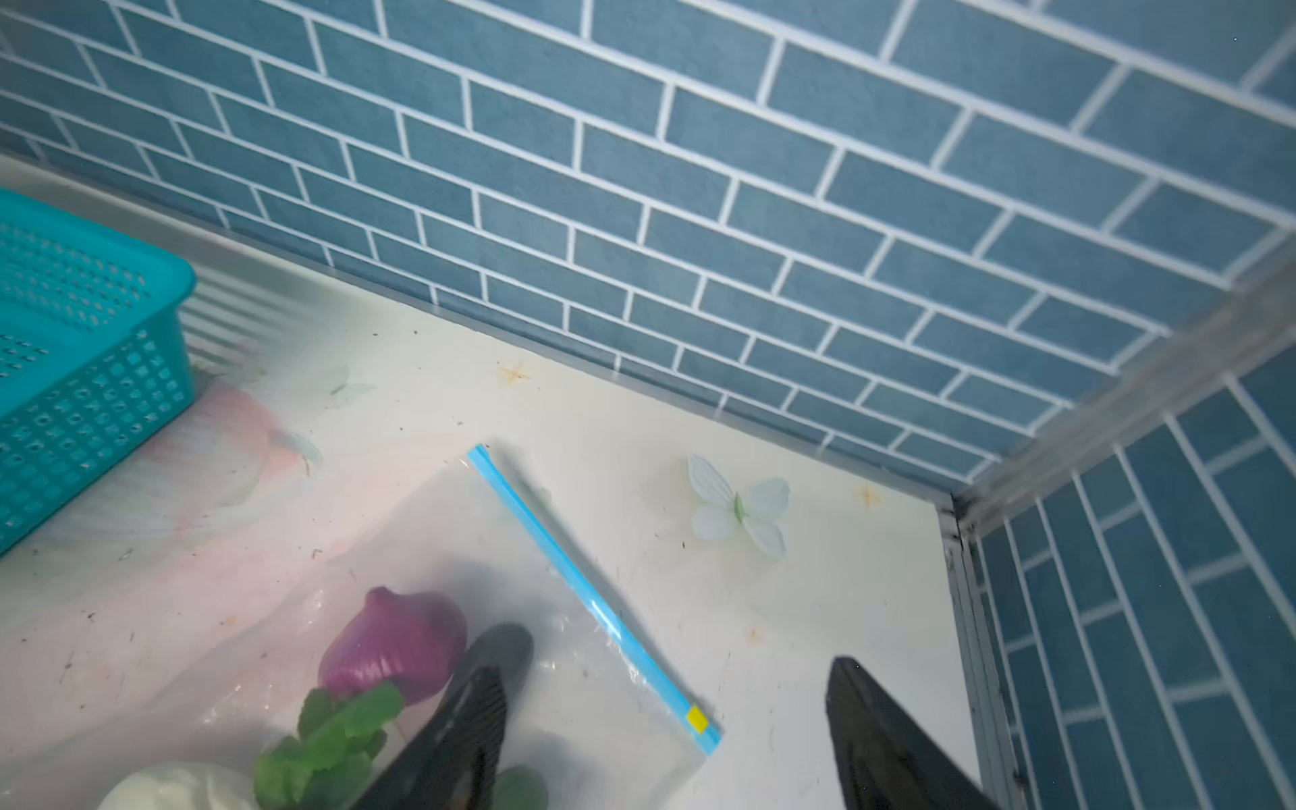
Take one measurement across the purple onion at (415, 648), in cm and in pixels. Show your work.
Actual size ≈ 7.9 cm
Edge pixels: (337, 637), (463, 655)
Size in pixels = √((463 - 337)² + (655 - 637)²) = 127 px
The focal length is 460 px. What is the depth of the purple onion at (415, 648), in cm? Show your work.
Depth = focal length · actual size / size in pixels = 460 · 7.9 / 127 = 28.6 cm
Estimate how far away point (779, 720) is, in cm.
33.1
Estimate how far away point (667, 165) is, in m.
0.355
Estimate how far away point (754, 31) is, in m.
0.287
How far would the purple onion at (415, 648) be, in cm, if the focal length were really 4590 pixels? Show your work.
Depth = focal length · actual size / size in pixels = 4590 · 7.9 / 127 = 285.5 cm
